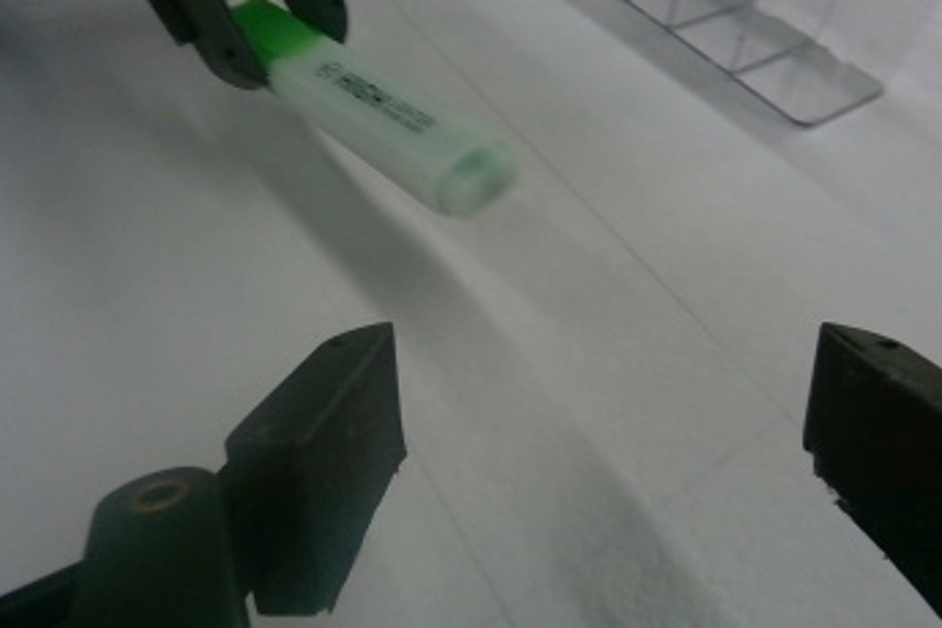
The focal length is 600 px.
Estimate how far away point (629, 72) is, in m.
0.26
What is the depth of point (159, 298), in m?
0.18
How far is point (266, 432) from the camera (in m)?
0.07
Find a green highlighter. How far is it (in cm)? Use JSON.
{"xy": [430, 146], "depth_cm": 15.1}
